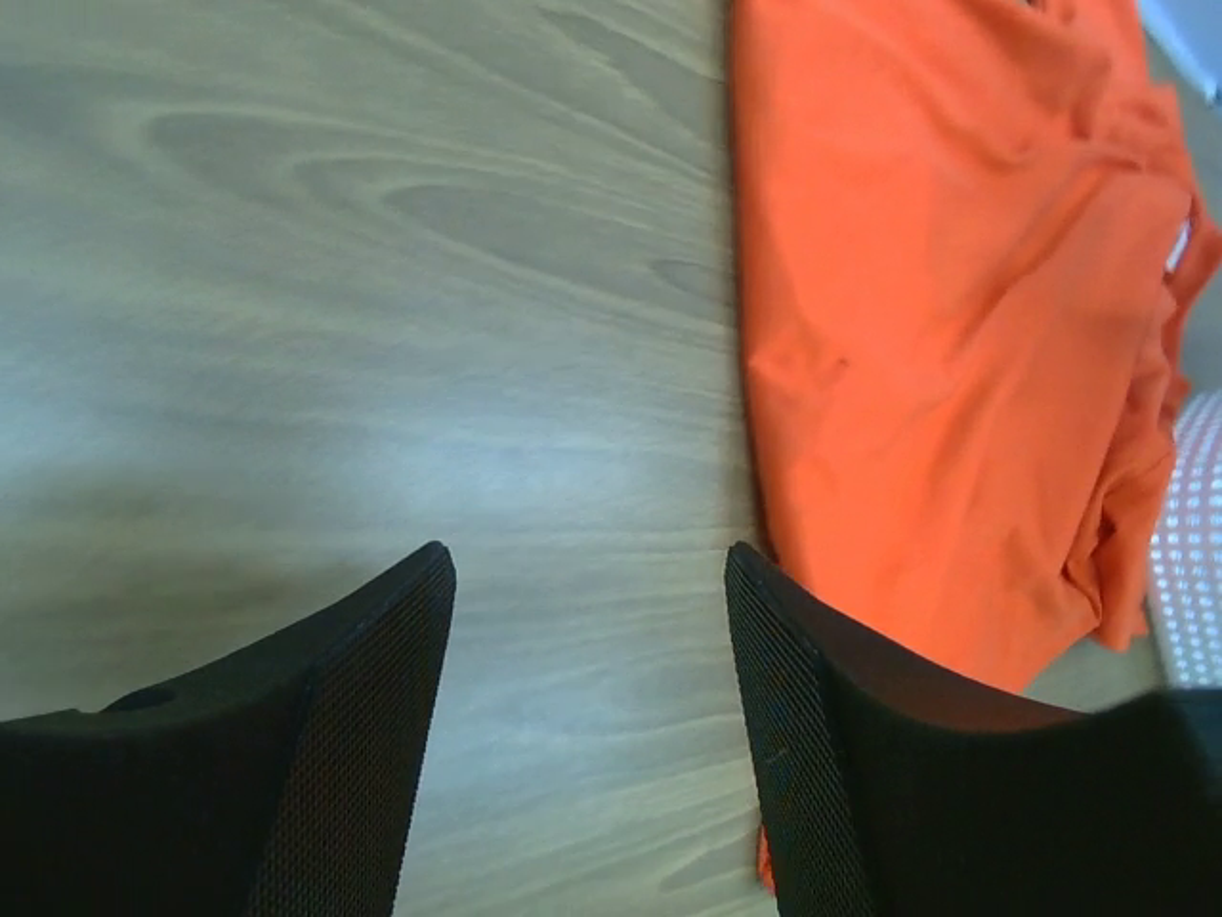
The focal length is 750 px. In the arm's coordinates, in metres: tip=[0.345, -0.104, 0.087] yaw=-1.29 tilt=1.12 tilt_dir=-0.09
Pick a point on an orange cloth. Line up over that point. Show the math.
Orange cloth: at (969, 195)
Where the gripper would land: (433, 549)
Error right in the image ≈ 0.286 m
Error up in the image ≈ 0.182 m
Image right, in the arm's axes = (cos(yaw), sin(yaw)) = (cos(-1.29), sin(-1.29)) = (0.277, -0.961)
Image up, in the arm's axes = (-sin(yaw), cos(yaw)) = (0.961, 0.277)
Move = error right · image right + error up · image up = 0.286 · (0.277, -0.961) + 0.182 · (0.961, 0.277) = (0.254, -0.224) m
New position = tip + move = (0.345, -0.104) + (0.254, -0.224) = (0.599, -0.328) m
Length of the move = √(0.254² + (-0.224)²) = 0.339 m
Lined up before moving (within 0.02 m)? 0.339 ≥ 0.02, so no
